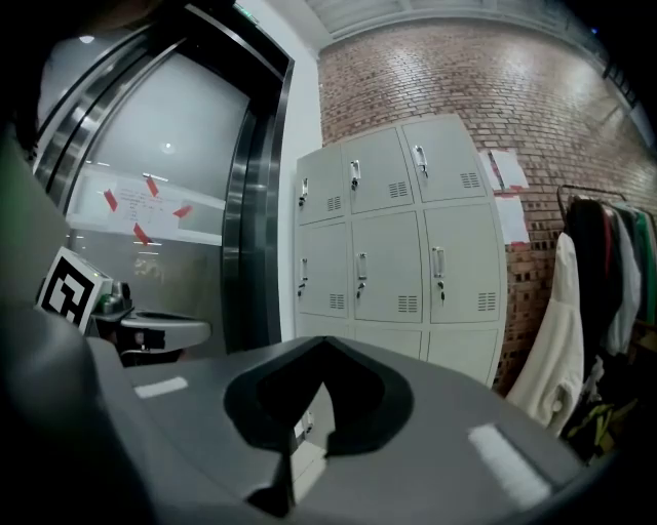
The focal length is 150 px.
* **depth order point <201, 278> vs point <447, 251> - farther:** point <201, 278>
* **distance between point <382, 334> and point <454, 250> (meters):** 0.411
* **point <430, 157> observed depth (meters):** 0.500
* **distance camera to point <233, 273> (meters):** 0.702
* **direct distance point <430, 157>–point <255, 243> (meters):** 0.859
